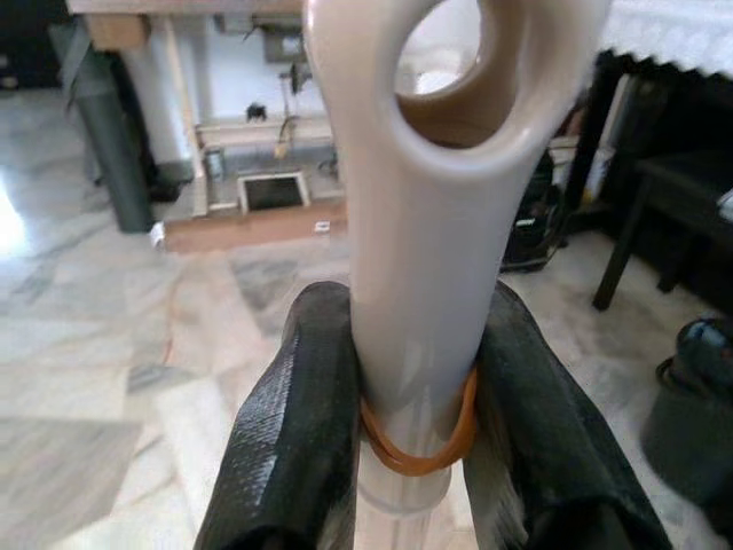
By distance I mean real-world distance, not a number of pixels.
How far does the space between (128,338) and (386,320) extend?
49.21 inches

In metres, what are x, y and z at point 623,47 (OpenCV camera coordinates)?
(0.624, -0.560, 1.141)

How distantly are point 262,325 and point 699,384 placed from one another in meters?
0.939

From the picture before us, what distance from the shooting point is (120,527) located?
2.652 feet

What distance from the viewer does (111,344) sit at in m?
1.129

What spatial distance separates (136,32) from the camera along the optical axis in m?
1.197

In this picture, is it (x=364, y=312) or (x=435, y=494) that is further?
(x=435, y=494)

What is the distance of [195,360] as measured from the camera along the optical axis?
109.9 centimetres

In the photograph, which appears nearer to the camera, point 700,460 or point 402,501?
point 402,501

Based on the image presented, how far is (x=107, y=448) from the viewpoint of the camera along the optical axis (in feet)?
2.999

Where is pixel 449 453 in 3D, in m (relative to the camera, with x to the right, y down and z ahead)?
(0.013, 0.030, 0.078)

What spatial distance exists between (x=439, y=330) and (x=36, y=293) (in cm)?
152.2

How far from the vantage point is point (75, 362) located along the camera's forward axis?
1.078 meters

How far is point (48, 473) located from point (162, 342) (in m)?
0.354

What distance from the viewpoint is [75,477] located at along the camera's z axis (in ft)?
2.849

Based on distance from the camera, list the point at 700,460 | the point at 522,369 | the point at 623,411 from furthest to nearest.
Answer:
1. the point at 623,411
2. the point at 700,460
3. the point at 522,369

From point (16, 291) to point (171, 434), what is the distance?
2.334ft

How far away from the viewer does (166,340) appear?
1.146 meters

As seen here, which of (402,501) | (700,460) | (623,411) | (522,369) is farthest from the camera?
(623,411)

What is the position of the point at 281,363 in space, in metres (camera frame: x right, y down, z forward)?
(-0.013, 0.013, 0.068)

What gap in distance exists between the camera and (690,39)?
3.288 ft

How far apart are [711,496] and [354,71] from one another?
1.089 m

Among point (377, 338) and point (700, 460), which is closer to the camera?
point (377, 338)
